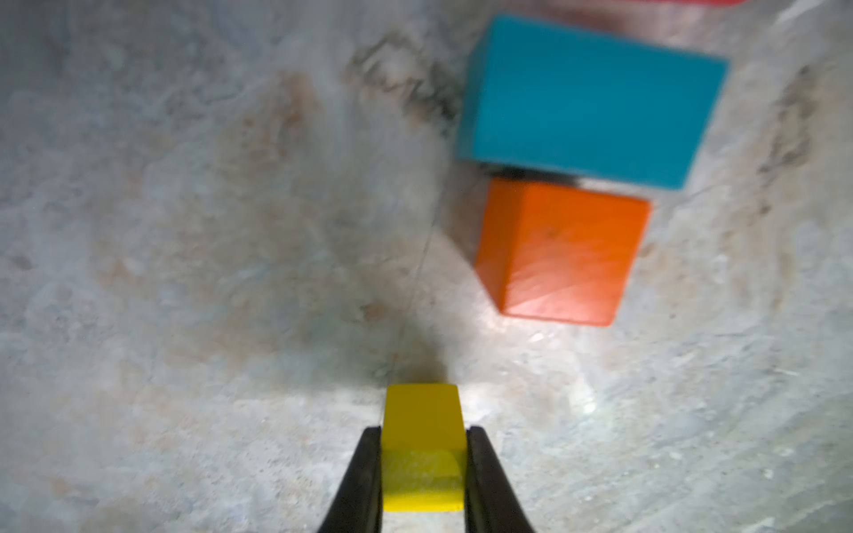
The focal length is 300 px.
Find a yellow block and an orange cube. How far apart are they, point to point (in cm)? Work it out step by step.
Yellow block: at (424, 443), depth ≈ 8.3 cm
Orange cube: at (561, 237), depth ≈ 6.8 cm
Offset in the image plane ≈ 6.0 cm
Depth offset = 8.3 - 6.8 = 1.5 cm
Distance = sqrt(offset in the image plane^2 + depth offset^2) = sqrt(6.0^2 + 1.5^2) = 6.2 cm
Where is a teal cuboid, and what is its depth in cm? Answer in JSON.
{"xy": [620, 95], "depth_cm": 6.2}
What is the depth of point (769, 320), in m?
0.11
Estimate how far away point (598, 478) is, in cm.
13.0
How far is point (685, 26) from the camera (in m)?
0.08
